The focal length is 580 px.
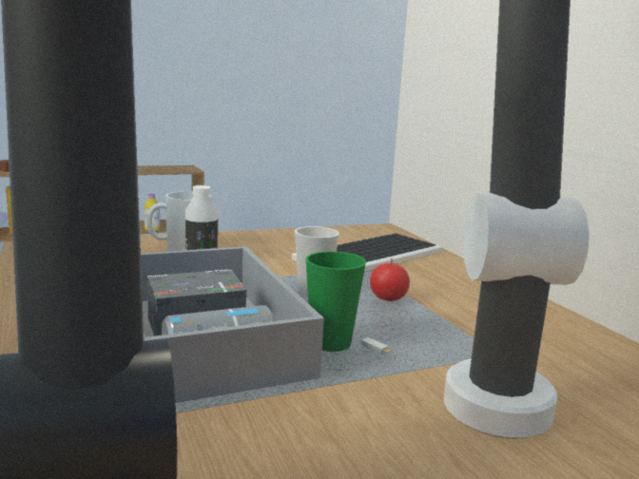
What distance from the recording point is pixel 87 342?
354 mm

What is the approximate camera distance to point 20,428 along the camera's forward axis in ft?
1.100

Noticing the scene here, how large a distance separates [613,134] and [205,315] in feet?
2.072

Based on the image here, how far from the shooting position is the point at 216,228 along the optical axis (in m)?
1.052

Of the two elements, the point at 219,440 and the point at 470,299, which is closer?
the point at 219,440

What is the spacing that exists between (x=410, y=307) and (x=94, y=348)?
0.621 m

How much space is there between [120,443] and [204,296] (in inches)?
15.55

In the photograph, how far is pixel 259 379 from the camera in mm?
645

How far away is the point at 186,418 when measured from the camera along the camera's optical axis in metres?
0.587

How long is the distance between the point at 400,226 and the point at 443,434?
875 millimetres

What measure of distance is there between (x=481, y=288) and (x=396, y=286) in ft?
1.014

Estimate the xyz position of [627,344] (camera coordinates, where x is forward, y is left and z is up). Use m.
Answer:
(0.813, -0.434, -0.148)

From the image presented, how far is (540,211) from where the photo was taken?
0.544 metres

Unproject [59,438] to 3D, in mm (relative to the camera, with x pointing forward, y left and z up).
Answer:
(340, 150, -115)

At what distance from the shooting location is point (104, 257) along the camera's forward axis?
357 mm

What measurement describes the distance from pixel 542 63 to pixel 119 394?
46.1 centimetres

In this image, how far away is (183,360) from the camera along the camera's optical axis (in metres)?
0.603

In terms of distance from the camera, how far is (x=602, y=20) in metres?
0.849

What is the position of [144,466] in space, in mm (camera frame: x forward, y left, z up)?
(360, 107, -139)
